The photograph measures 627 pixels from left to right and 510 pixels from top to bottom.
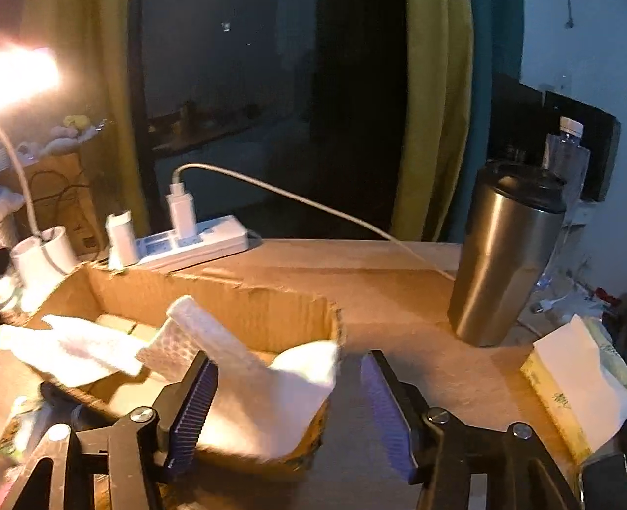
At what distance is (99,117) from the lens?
0.37 metres

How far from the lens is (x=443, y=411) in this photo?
73mm

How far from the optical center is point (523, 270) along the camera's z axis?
205 mm

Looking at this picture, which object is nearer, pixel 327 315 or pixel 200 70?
pixel 327 315

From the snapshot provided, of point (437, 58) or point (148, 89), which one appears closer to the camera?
point (148, 89)

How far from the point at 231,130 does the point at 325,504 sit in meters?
0.72

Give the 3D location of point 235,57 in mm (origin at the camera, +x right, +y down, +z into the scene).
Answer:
(-169, -466, 581)

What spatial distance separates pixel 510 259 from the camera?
206 millimetres

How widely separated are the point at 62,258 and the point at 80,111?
0.25m

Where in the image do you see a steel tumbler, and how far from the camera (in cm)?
[504, 260], 21.0 cm

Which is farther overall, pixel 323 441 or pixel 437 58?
pixel 437 58

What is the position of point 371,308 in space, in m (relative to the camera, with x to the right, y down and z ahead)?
(0.062, 0.056, 0.313)

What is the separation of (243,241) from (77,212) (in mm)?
268

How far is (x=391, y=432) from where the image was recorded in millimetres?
76

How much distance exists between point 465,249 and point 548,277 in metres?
0.21

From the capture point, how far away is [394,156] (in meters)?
0.82

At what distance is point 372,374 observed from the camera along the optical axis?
0.327 ft

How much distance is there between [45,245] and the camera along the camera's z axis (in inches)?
10.92

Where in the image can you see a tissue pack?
[578,387]
